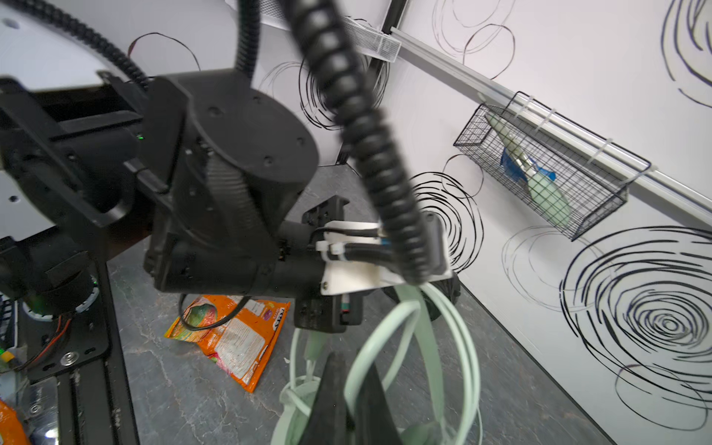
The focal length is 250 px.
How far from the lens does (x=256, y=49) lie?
0.388ft

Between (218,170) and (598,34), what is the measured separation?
711mm

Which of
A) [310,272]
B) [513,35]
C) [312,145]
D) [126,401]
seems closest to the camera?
[312,145]

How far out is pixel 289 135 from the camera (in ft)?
0.393

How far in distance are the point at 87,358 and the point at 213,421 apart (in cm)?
17.7

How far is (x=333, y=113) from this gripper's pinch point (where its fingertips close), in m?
0.082

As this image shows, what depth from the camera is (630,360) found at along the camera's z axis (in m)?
0.517

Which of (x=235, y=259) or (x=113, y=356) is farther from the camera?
(x=113, y=356)

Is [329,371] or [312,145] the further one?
[312,145]

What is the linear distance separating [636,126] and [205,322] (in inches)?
31.40

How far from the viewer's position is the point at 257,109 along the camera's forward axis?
0.379 feet

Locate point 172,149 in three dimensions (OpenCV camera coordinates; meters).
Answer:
(-0.076, -0.029, 0.108)

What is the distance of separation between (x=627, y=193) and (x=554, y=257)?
7.01 inches

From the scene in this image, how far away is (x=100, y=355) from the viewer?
32.5 cm

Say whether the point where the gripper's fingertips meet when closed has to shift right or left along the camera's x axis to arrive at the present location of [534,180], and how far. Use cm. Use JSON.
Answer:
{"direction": "right", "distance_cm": 32.3}

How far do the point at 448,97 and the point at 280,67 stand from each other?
464mm

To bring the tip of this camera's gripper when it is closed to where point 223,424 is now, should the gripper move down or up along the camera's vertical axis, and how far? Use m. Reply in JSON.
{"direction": "down", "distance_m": 0.202}

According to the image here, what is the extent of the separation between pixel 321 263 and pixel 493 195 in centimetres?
62.7

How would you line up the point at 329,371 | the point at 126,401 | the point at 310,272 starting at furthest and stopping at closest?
the point at 126,401 > the point at 310,272 > the point at 329,371

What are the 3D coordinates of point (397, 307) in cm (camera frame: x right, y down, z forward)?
(1.7, 2.8, 8.4)

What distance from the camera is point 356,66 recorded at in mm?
53

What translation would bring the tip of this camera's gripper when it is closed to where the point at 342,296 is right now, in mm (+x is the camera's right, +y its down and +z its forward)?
(-4, 3, 94)

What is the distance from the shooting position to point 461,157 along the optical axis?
0.705 meters

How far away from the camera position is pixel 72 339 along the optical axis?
32.4 cm

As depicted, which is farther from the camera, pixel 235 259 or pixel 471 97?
pixel 471 97

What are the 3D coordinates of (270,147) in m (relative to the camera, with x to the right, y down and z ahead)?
(-0.034, -0.030, 0.109)

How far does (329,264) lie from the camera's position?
0.192 m
